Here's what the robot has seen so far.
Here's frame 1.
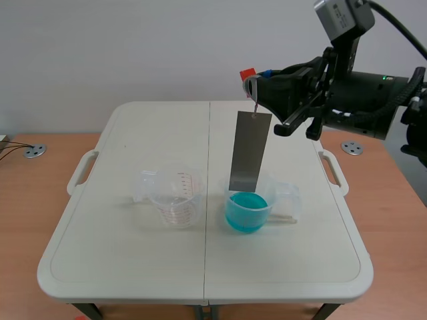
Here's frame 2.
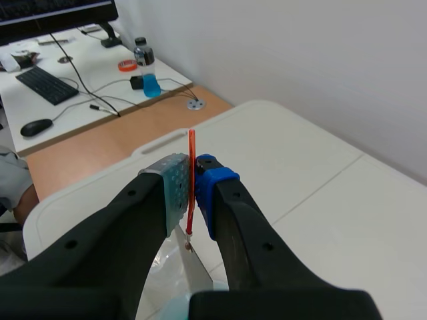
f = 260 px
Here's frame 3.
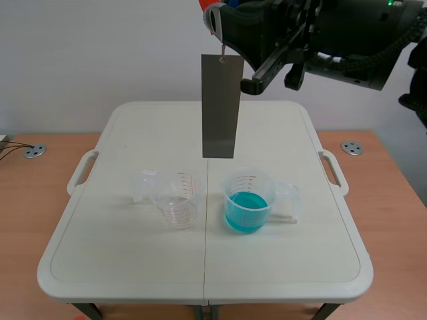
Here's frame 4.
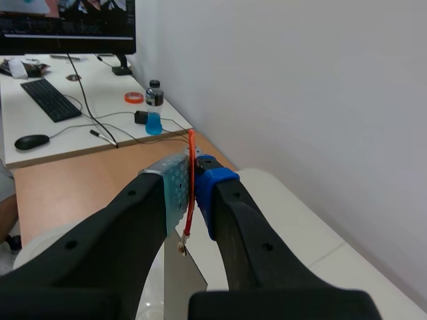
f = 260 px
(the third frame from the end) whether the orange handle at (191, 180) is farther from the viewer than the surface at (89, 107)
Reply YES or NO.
NO.
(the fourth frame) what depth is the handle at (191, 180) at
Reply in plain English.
Maybe 0.127 m.
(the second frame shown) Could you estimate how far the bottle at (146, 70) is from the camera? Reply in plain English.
About 1.008 m from the camera.
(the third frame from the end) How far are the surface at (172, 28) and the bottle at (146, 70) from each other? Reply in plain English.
~0.240 m
